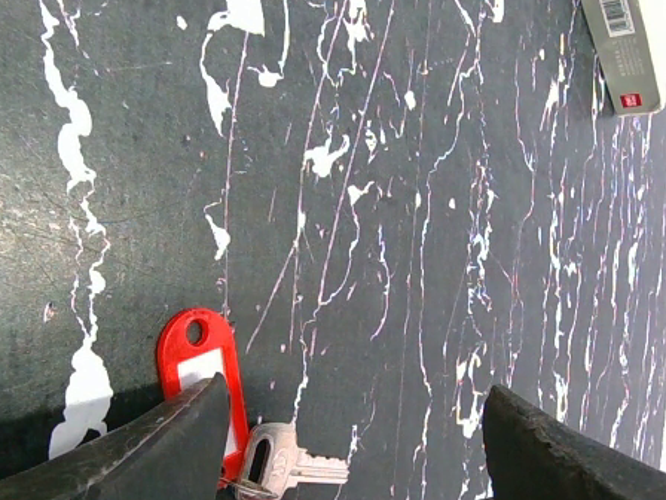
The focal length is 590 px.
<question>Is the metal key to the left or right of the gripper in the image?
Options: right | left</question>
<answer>left</answer>
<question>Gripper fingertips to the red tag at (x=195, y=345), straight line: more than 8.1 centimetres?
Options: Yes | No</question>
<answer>No</answer>
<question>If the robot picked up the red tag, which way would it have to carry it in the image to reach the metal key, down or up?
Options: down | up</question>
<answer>down</answer>
